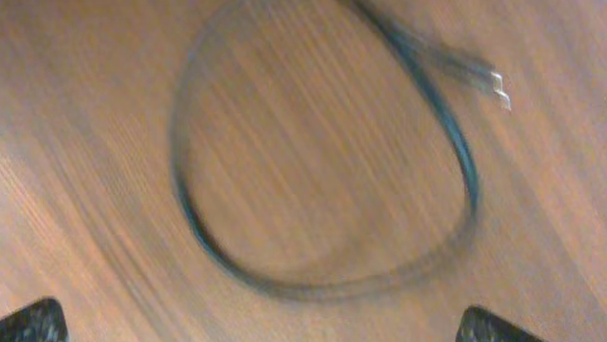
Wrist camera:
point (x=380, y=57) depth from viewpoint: 29 cm.
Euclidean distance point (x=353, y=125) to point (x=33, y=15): 21 cm.
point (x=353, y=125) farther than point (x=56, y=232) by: 5 cm.
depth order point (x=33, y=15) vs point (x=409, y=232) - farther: Point (x=409, y=232).
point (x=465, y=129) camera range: 30 cm.
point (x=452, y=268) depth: 30 cm.
